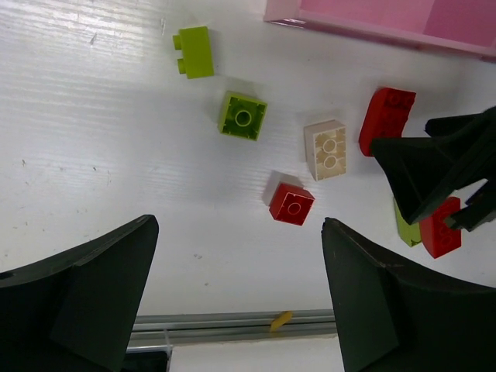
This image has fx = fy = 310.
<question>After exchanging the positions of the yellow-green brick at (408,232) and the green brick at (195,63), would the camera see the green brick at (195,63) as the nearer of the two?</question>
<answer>no</answer>
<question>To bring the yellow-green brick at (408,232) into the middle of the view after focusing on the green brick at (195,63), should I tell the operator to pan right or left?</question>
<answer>right</answer>
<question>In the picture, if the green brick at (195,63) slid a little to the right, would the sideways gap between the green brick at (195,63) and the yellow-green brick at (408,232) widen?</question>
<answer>no</answer>
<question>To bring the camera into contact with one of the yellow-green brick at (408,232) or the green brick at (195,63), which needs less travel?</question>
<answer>the green brick</answer>
